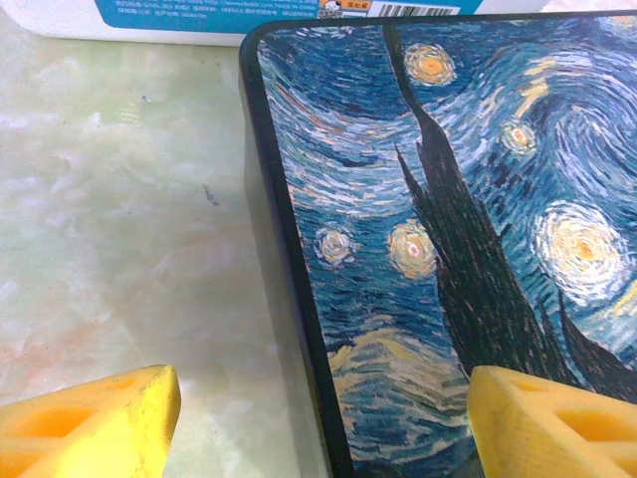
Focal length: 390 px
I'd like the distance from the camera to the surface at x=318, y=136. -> approximately 0.109 meters
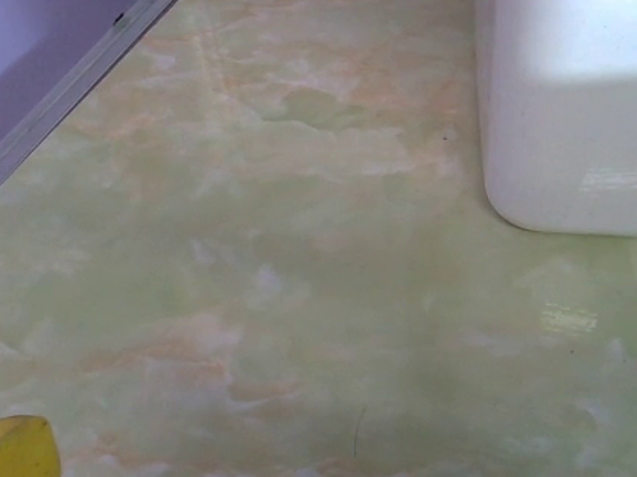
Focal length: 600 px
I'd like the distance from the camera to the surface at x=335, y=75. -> approximately 0.291 meters
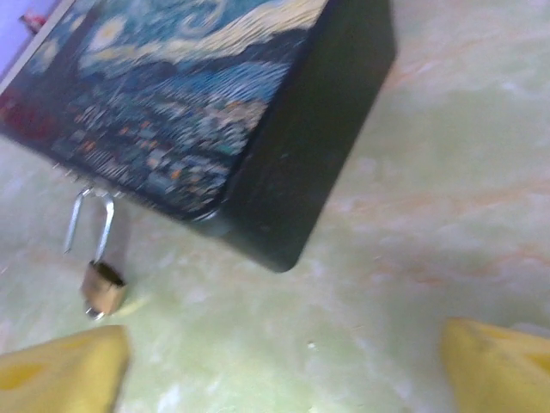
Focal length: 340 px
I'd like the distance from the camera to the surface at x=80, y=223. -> approximately 0.288 meters
